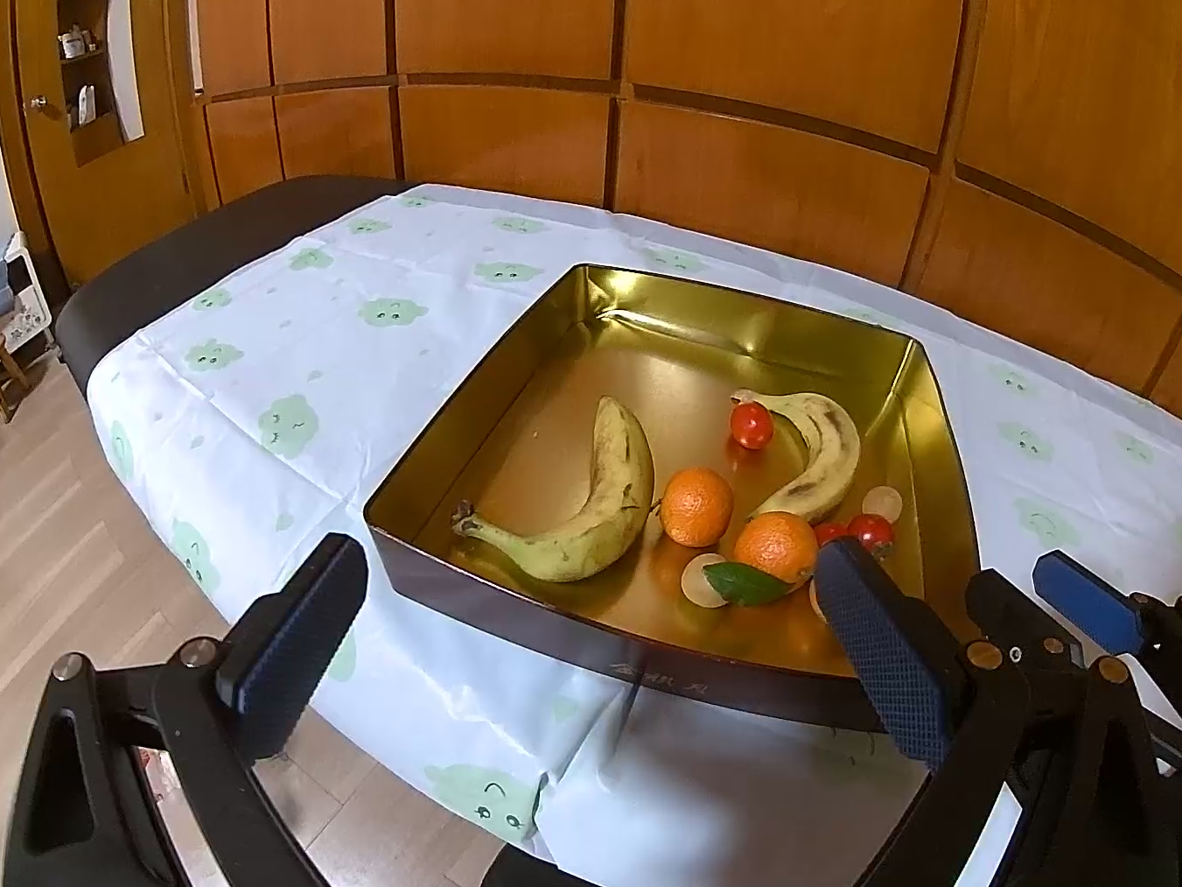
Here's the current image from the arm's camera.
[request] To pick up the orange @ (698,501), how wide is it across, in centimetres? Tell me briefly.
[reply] Around 3.5 centimeters across.
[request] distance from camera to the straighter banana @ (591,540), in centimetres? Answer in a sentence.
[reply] It's 23.6 centimeters away.
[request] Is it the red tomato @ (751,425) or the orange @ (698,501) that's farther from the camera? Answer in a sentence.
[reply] The farther one is the red tomato.
